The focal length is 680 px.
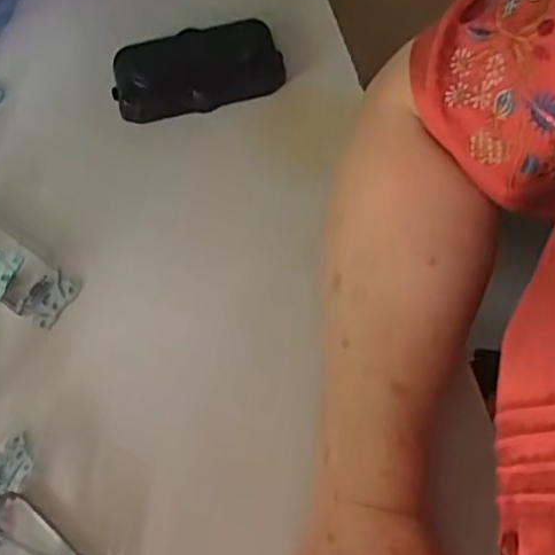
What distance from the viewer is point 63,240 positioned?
40.9cm

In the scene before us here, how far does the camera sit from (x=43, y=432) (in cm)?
37.4

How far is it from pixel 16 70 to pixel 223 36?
0.460ft

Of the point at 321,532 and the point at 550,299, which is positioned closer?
the point at 550,299

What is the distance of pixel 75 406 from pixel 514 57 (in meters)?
0.286

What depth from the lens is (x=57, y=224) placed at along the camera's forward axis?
1.353ft

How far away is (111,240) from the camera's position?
407 millimetres

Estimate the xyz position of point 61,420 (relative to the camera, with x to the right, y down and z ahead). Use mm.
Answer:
(-121, 80, 374)

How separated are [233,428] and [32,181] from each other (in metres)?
0.199

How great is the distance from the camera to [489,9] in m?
0.333

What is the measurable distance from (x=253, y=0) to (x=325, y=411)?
11.20 inches

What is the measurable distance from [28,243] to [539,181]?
291mm

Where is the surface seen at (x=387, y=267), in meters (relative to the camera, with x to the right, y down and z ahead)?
(0.056, -0.005, 0.352)

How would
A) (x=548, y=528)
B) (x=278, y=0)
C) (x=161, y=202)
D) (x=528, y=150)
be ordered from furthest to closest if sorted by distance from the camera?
(x=278, y=0) → (x=161, y=202) → (x=528, y=150) → (x=548, y=528)

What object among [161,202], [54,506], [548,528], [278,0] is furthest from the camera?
[278,0]

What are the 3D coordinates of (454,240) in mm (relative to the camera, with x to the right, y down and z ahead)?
(91, -19, 360)

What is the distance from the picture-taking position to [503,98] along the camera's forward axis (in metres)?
0.322

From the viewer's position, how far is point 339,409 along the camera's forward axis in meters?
0.354

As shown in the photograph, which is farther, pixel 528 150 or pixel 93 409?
pixel 93 409

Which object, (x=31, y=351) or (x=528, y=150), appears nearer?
(x=528, y=150)

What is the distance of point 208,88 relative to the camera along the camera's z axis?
42.8 cm

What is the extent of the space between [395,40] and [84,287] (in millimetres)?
900

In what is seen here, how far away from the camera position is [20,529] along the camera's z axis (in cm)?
36.4
